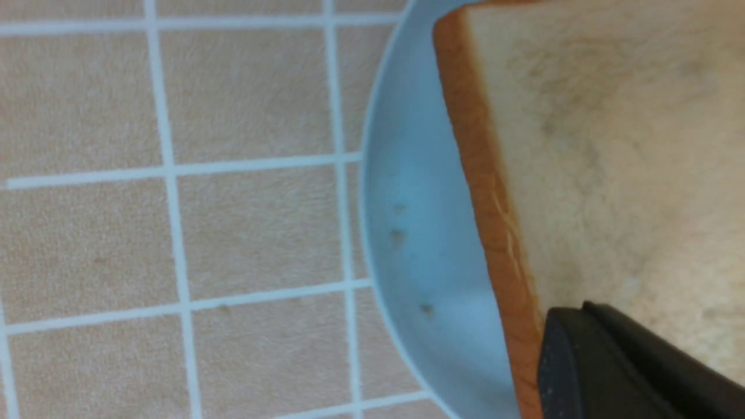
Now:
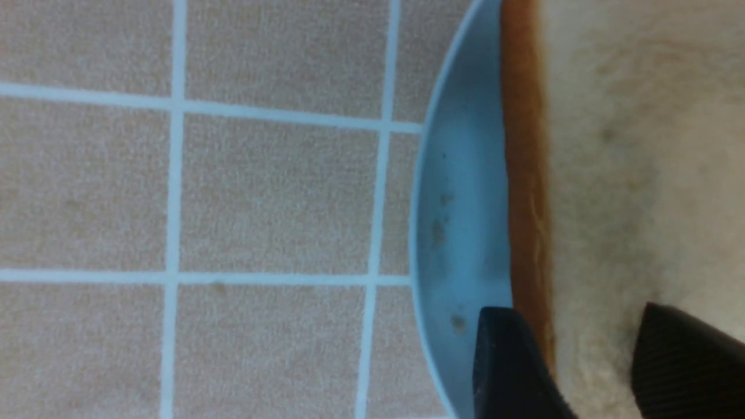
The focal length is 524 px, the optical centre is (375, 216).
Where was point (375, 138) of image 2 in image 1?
[332, 170]
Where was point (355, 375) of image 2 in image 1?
[347, 365]
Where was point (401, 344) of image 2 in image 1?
[382, 334]
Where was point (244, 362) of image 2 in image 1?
[253, 366]
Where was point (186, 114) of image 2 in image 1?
[177, 176]
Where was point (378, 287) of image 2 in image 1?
[355, 290]
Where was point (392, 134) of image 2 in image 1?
[346, 164]
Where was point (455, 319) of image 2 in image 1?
[423, 307]
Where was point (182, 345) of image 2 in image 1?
[202, 359]
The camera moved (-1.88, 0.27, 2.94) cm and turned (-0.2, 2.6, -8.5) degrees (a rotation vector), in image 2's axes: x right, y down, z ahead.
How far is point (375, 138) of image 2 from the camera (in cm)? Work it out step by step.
Same point in image 1: (332, 170)
Lens distortion: small
With the camera's turn undone = (332, 170) rotated by (0.2, -2.6, 8.5) degrees = (315, 160)
Shift in x = 315 - 375 = -60 px
Pixels from centre = 315 - 375 = -60 px
Depth = (focal length * move right - pixels from centre * move ahead) / shift = (524 * (-1.88) - (-60) * 2.94) / (-60) = (-985.12 - (-176.4)) / (-60) = -808.72 / (-60) = 13.5 cm
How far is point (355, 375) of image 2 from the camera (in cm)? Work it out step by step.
Same point in image 1: (347, 365)
Lens distortion: small
With the camera's turn undone = (347, 365) rotated by (0.2, -2.6, 8.5) degrees = (302, 356)
Shift in x = 302 - 355 = -53 px
Pixels from centre = 302 - 375 = -73 px
Depth = (focal length * move right - pixels from centre * move ahead) / shift = (524 * (-1.88) - (-73) * 2.94) / (-53) = (-985.12 - (-214.62)) / (-53) = -770.5 / (-53) = 14.5 cm
